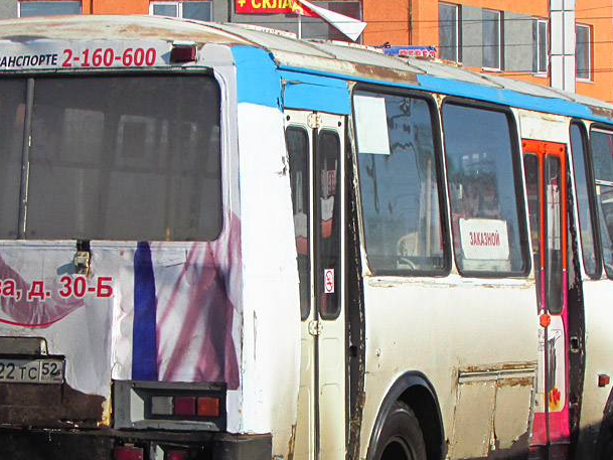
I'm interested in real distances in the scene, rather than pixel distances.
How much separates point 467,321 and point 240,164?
7.49 ft

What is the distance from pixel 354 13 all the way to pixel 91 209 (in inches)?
1308

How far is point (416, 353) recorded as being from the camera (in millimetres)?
7851

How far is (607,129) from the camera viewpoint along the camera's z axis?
10.6m

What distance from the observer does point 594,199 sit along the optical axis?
1023 centimetres

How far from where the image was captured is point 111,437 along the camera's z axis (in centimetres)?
655

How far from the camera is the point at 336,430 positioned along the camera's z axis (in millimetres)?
7139

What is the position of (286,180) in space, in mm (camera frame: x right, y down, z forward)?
(-94, -230, 6894)

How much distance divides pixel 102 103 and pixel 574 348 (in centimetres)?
399

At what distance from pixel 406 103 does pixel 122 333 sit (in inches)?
91.3

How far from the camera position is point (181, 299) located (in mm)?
6580

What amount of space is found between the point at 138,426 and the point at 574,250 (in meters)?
4.13

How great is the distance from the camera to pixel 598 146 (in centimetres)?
1042

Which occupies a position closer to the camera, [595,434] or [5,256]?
[5,256]

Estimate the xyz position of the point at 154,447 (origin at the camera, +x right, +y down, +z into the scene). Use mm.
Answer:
(-668, 956, 6483)

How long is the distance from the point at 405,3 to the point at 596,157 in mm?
29496

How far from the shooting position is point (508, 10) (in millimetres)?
42314

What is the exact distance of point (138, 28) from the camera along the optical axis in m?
7.03

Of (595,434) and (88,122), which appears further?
(595,434)

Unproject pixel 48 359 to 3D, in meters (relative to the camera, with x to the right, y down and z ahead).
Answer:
(-1.18, 0.59, 6.74)
